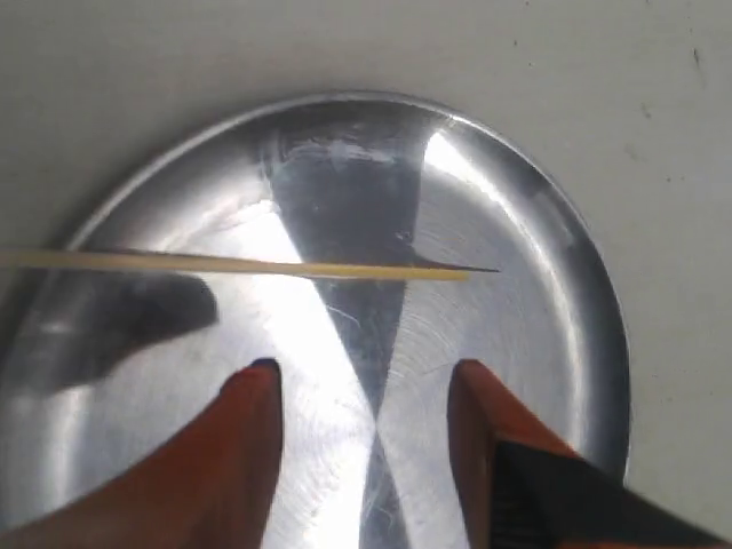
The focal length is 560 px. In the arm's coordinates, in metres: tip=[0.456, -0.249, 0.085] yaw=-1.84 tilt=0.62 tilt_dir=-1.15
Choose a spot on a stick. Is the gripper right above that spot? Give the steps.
Stick: pixel (251, 267)
Spot straight below the gripper: (252, 347)
Offset right in the picture ~ -0.001 m
Offset up in the picture ~ 0.027 m
Picture right, in the arm's axes = (cos(yaw), sin(yaw)) = (cos(-1.84), sin(-1.84)) = (-0.266, -0.964)
Picture up, in the arm's axes = (-sin(yaw), cos(yaw)) = (0.964, -0.266)
Move = offset right * picture right + offset up * picture up = -0.001 * (-0.266, -0.964) + 0.027 * (0.964, -0.266) = (0.026, -0.006) m
Target = tip + move = (0.456, -0.249) + (0.026, -0.006) = (0.482, -0.255) m
Distance to move = sqrt(0.026**2 + (-0.006)**2) = 0.027 m
Lined up (within 0.02 m)? 0.027 >= 0.02, so no
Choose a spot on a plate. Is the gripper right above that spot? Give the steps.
Plate: pixel (538, 262)
Spot straight below the gripper: (252, 347)
Offset right in the picture ~ 0.128 m
Offset up in the picture ~ 0.029 m
Picture right, in the arm's axes = (cos(yaw), sin(yaw)) = (cos(-1.84), sin(-1.84)) = (-0.266, -0.964)
Picture up, in the arm's axes = (-sin(yaw), cos(yaw)) = (0.964, -0.266)
Move = offset right * picture right + offset up * picture up = 0.128 * (-0.266, -0.964) + 0.029 * (0.964, -0.266) = (-0.006, -0.131) m
Target = tip + move = (0.456, -0.249) + (-0.006, -0.131) = (0.450, -0.380) m
Distance to move = sqrt((-0.006)**2 + (-0.131)**2) = 0.131 m
Lined up (within 0.02 m)? 0.131 >= 0.02, so no
